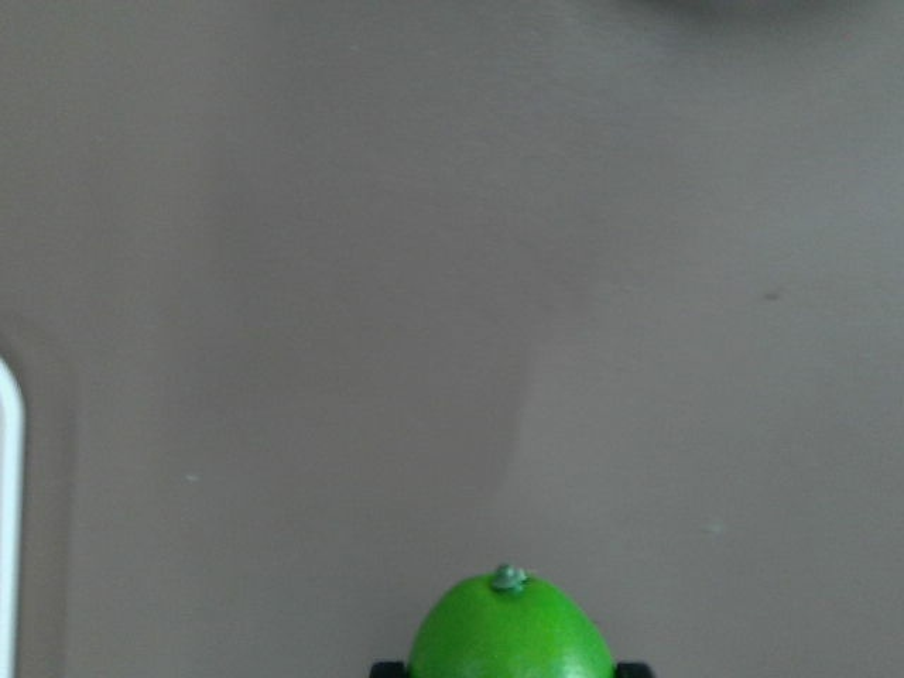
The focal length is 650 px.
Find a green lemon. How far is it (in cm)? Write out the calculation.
Pixel: (503, 625)
Endpoints: (424, 621), (591, 621)
Size in the image = 591 - 424 = 167 px
Physical size ≈ 4.0 cm
Distance = focal length × physical size / size in the image = 650 × 4.0 / 167 = 15.6 cm
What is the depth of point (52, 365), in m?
0.27
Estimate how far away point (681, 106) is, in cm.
24.4
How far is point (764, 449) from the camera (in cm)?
25.4
